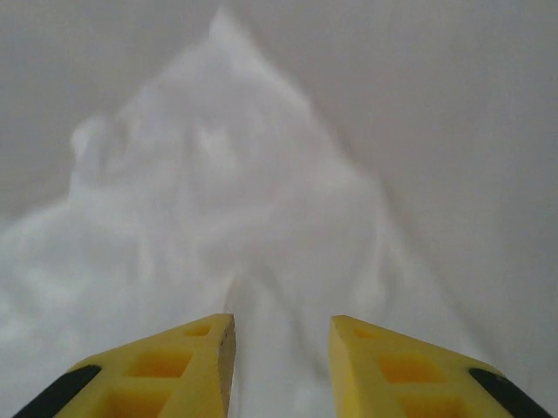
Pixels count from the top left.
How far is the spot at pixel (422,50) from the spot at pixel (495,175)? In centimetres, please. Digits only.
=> 9.9
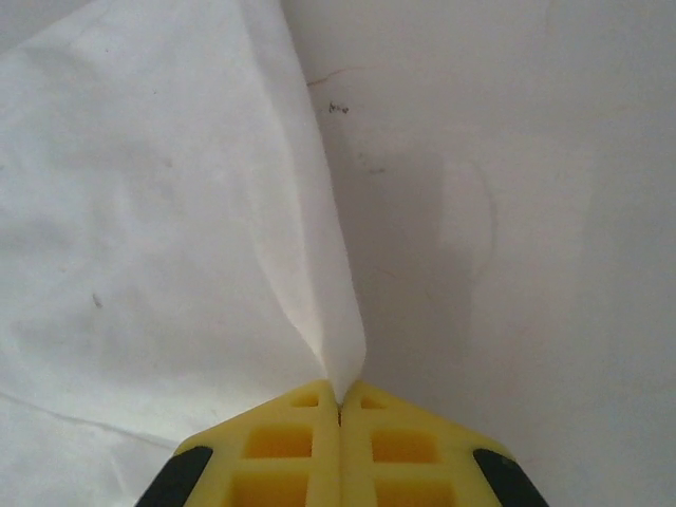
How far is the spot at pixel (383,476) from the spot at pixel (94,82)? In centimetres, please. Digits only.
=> 15.4
